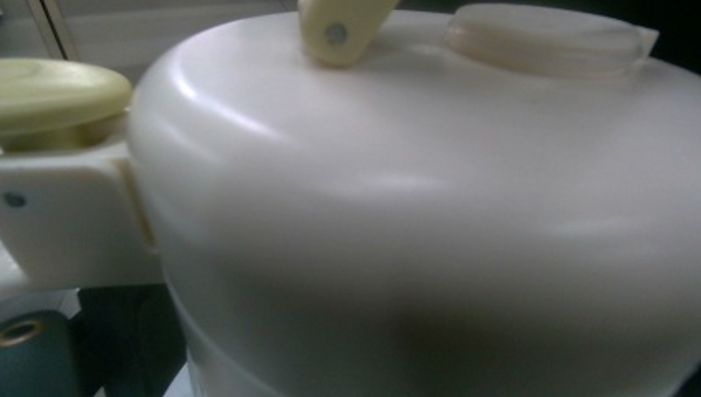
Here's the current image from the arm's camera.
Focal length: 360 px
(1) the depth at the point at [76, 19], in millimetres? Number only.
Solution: 1072
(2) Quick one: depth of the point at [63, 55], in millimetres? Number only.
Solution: 1085
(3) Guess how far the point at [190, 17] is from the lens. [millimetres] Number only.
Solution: 1268
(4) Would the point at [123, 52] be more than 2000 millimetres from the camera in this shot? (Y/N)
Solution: N
